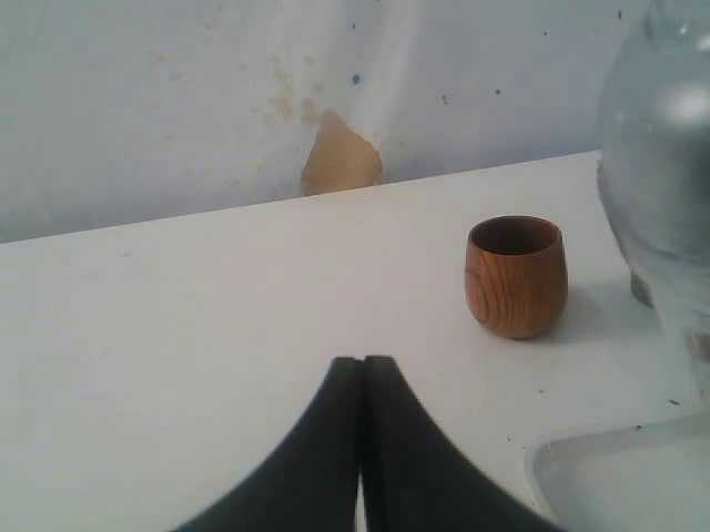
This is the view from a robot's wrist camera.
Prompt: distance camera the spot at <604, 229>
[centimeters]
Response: About 54.4 centimetres

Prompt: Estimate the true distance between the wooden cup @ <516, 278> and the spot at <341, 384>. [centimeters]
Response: About 30.1 centimetres

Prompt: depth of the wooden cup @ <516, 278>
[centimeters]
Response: About 37.8 centimetres

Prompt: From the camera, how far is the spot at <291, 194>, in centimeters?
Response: About 76.9 centimetres

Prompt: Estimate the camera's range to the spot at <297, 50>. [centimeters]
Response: About 68.2 centimetres

